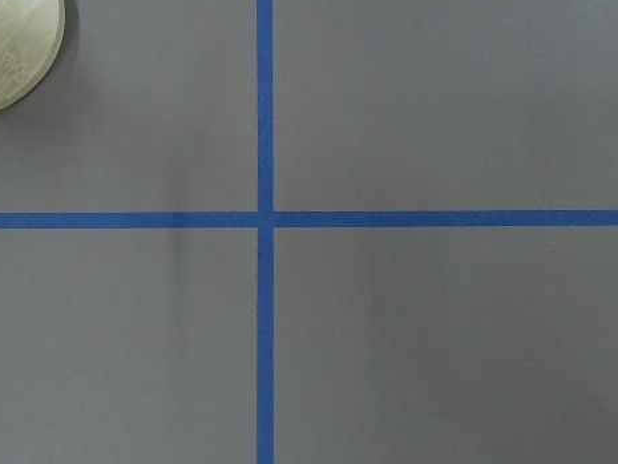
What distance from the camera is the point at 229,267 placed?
15.22 inches

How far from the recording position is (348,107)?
0.392 m

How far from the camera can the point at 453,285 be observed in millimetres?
385

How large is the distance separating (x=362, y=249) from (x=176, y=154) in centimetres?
13.1

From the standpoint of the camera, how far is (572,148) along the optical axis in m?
0.390

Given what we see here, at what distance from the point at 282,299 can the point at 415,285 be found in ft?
0.274

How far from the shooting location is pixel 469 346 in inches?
15.08

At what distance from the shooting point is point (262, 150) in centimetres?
39.1

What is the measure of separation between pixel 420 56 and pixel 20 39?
0.249m

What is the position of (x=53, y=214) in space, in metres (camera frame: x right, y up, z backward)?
(-0.159, 0.011, -0.389)

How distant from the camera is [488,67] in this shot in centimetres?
39.3

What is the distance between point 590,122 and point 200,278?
267 millimetres

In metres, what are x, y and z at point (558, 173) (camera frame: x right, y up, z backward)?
(0.159, 0.037, -0.389)

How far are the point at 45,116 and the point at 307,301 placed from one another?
202mm

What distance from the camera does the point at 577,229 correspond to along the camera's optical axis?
1.269 ft

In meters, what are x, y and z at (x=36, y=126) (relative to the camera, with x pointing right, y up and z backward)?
(-0.171, 0.066, -0.392)

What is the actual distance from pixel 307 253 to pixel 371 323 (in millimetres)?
59

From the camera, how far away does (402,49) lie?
0.394 meters
